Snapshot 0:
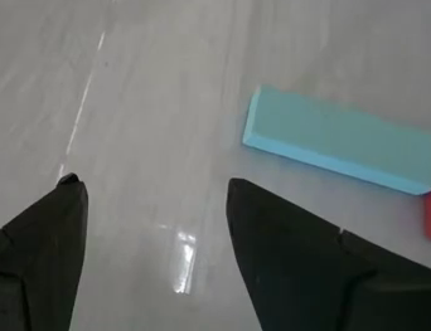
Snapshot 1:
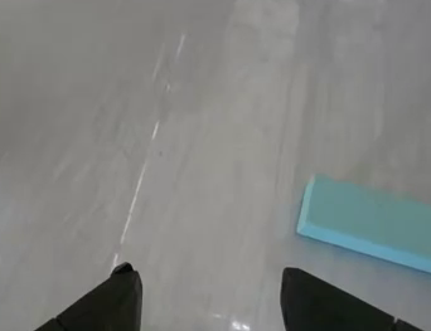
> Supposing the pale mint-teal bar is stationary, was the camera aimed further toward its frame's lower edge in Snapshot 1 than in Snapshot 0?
No
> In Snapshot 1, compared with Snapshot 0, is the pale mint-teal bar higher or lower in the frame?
Lower
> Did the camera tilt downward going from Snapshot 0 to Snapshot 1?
No
